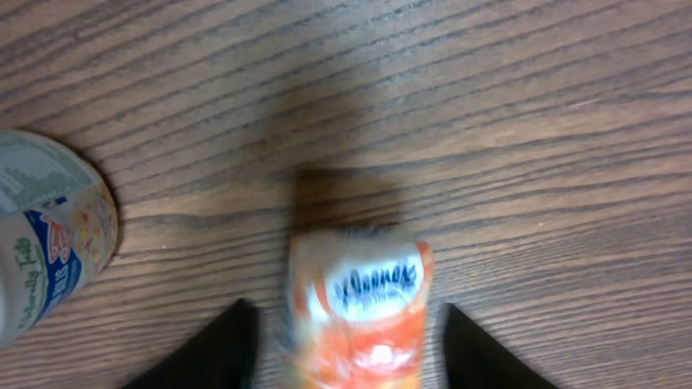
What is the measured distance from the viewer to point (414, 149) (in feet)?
0.465

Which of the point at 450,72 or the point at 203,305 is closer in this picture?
the point at 450,72

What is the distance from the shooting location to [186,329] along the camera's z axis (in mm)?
160

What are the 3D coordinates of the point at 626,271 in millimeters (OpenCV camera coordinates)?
(130, 36, 162)

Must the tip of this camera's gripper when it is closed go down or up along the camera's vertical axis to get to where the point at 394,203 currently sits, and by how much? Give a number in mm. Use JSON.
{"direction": "up", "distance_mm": 30}

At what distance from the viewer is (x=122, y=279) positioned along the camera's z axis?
0.498 ft

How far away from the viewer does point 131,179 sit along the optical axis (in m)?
0.140

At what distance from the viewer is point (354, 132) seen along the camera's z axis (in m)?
0.139

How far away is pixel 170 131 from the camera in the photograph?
0.136 m

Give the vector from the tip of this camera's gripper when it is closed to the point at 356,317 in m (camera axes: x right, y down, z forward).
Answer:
(0.004, 0.010, 0.030)

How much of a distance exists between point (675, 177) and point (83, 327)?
0.884 feet

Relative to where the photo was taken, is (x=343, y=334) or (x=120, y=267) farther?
(x=120, y=267)

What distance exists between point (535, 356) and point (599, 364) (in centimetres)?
3.5

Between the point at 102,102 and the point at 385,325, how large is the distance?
0.135 m

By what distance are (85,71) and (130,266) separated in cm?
8.0

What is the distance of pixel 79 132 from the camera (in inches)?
5.29

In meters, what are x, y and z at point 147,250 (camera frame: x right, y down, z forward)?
(-0.085, 0.023, 0.149)

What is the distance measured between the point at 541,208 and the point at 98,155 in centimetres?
18.3

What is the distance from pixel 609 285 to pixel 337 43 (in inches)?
6.46

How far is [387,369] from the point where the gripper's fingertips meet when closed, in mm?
51

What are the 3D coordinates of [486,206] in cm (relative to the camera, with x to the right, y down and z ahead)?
(5.9, 0.5, 15.0)

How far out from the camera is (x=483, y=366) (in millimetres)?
65

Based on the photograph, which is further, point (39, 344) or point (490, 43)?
point (39, 344)

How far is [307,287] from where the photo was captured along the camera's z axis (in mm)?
127

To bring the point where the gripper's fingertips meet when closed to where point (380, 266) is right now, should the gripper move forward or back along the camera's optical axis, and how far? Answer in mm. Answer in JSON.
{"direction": "forward", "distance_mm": 28}
